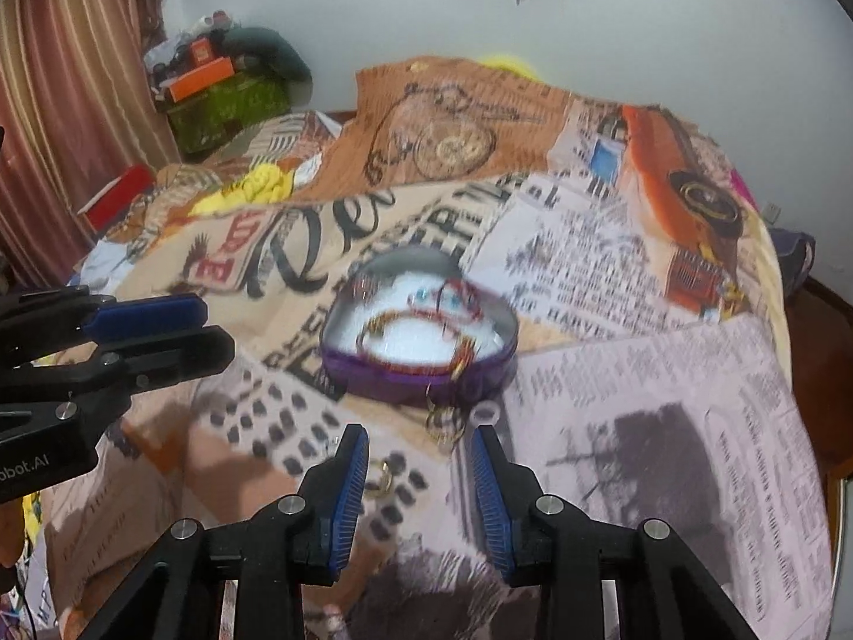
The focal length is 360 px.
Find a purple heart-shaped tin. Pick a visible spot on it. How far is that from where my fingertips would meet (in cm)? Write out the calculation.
Where the fingertips would meet: at (417, 447), depth ≈ 12.9 cm
Purple heart-shaped tin: at (367, 370), depth ≈ 16.9 cm
Ahead = object depth − fingertip depth = 16.9 − 12.9 = 4.0 cm
Right of the fingertips ≈ -2.3 cm
Down from the fingertips ≈ -2.6 cm
Straight-line distance = √(ahead² + right² + down²) = √(4.0² + (-2.3)² + (-2.6)²) = 5.3 cm
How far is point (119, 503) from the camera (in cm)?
14.1
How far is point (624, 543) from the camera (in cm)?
6.4
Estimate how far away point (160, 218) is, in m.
0.683
